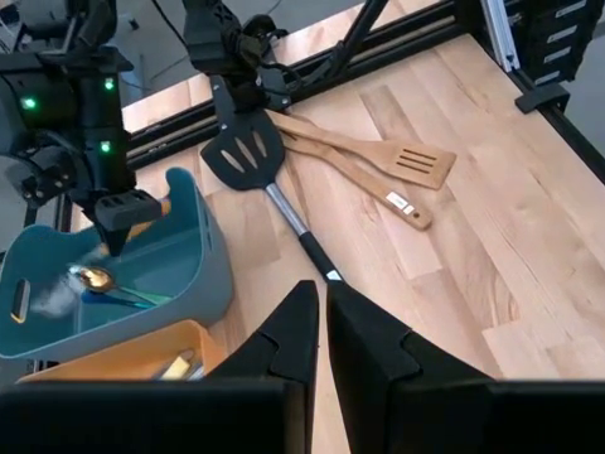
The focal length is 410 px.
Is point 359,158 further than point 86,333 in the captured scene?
Yes

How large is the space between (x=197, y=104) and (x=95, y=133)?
0.36 meters

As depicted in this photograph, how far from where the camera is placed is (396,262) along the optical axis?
491 millimetres

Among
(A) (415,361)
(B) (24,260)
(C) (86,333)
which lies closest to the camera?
(A) (415,361)

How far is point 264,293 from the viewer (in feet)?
1.69

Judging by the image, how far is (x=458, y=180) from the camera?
52.6cm

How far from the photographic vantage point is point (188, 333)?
1.512ft

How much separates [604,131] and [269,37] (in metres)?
1.27

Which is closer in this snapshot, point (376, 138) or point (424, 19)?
point (376, 138)

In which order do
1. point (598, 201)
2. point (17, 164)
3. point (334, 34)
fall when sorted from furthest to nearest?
1. point (334, 34)
2. point (598, 201)
3. point (17, 164)

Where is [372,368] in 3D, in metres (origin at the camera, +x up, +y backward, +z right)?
(-0.023, -0.068, 0.012)

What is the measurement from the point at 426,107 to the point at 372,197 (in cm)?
16.9

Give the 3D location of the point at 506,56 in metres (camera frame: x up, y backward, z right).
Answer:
(0.244, -0.593, 0.290)

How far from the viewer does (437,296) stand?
18.02 inches

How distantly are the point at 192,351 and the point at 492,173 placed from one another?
431mm

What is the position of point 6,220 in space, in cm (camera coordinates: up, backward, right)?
(3.8, -214.3, -161.4)

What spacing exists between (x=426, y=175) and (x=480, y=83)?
17.9 centimetres

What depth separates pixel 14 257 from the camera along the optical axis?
1.667 feet

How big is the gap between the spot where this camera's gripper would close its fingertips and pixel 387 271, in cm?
39.1

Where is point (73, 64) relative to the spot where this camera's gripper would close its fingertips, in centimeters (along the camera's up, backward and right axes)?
(16.1, -23.5, -20.4)

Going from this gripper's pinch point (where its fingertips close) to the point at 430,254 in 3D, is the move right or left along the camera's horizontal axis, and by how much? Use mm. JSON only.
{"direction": "right", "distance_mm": 144}

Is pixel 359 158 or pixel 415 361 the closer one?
pixel 415 361

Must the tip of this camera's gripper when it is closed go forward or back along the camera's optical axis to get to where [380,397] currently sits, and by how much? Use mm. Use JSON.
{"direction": "back", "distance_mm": 45}

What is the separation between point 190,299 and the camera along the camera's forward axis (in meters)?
0.43

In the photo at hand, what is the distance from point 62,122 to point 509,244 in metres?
0.47

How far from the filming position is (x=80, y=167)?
1.234 ft

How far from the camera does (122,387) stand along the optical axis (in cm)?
3.4
